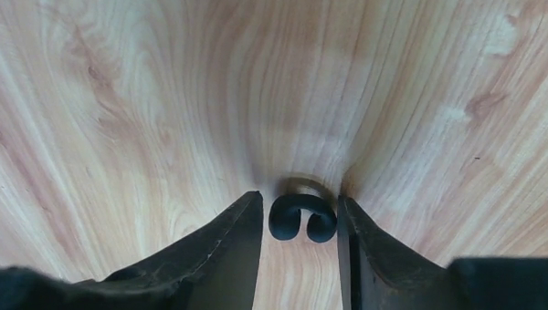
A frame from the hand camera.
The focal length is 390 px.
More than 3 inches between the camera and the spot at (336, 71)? yes
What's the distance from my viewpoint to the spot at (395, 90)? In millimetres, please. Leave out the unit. 108
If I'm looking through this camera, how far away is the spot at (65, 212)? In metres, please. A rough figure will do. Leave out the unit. 0.21
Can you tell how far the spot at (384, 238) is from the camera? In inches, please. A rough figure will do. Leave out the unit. 4
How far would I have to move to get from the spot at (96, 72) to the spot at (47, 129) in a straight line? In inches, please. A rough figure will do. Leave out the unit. 2
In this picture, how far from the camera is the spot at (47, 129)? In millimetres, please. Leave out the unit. 161
